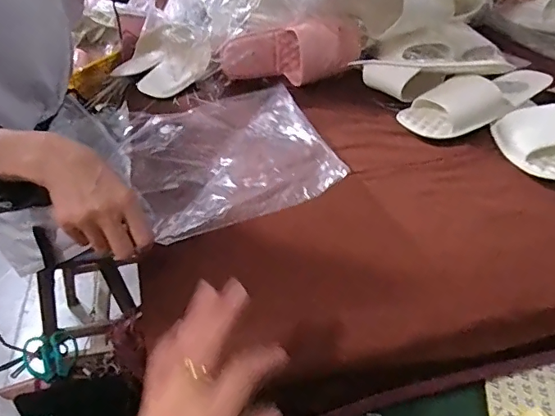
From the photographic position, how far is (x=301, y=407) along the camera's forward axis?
42.5 centimetres

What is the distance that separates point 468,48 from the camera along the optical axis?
31.77 inches

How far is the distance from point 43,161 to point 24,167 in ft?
0.066

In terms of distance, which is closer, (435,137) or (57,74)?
(435,137)

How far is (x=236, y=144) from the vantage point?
0.628 m

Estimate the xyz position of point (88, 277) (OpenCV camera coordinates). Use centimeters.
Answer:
(-57.0, 20.9, 139.3)

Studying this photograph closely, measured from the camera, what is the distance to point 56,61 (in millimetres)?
786

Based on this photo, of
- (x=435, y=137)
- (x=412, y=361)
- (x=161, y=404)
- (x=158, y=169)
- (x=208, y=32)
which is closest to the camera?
(x=161, y=404)

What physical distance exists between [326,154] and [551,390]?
1.045 feet

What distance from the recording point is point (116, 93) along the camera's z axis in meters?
0.817

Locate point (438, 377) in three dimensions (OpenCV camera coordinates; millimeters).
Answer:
(147, 156, 449)

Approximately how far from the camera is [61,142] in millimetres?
428

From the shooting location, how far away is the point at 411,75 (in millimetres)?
697

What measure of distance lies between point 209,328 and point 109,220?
16.1 cm

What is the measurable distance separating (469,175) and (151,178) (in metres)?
0.383

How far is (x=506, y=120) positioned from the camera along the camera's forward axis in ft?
2.093

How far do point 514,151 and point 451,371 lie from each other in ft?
0.972

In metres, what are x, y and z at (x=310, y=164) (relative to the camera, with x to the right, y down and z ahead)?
(0.036, -0.049, 0.528)

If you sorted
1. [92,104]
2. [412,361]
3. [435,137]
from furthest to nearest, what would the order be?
1. [92,104]
2. [435,137]
3. [412,361]

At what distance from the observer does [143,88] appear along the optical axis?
0.794 meters

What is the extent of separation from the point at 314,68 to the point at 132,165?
0.388 metres

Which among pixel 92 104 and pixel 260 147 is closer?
pixel 260 147

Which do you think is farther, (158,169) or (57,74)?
(57,74)
